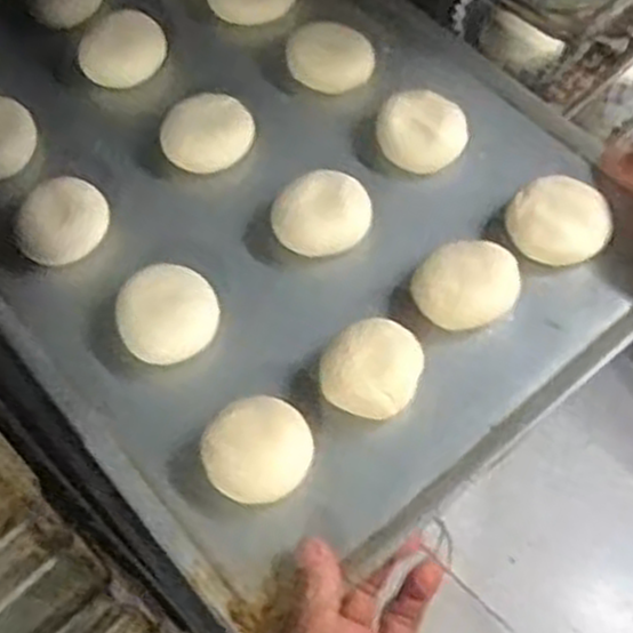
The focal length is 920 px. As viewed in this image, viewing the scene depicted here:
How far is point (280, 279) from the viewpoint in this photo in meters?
0.499

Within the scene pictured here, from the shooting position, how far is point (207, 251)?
51.1 centimetres

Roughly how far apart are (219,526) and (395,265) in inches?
6.66

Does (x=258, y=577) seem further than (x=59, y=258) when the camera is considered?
No

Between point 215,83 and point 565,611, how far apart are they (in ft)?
3.265

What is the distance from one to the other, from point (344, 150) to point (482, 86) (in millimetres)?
97

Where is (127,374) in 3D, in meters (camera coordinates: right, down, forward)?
(-0.098, 0.030, 0.474)

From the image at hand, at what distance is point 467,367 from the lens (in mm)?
476

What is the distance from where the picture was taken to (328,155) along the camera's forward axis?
0.539 metres

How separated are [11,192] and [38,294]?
7.5cm

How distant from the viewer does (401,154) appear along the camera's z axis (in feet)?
1.728

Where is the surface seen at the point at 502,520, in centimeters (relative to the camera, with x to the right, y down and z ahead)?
(26.9, 29.6, 134.1)

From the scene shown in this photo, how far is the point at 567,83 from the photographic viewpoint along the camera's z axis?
666 mm

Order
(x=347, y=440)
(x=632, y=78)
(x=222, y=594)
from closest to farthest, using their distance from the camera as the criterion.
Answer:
(x=222, y=594), (x=347, y=440), (x=632, y=78)

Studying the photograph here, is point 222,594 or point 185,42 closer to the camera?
point 222,594

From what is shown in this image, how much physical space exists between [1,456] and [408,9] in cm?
38.0

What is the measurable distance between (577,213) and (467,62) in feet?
0.441

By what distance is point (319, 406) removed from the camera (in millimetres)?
469

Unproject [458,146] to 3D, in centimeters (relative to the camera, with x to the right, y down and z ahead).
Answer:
(8.1, -9.7, 52.3)

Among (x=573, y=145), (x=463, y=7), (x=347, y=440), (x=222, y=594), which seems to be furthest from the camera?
(x=463, y=7)

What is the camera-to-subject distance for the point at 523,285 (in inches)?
19.46

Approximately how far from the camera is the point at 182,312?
0.472 metres

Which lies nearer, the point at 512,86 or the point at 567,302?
the point at 567,302
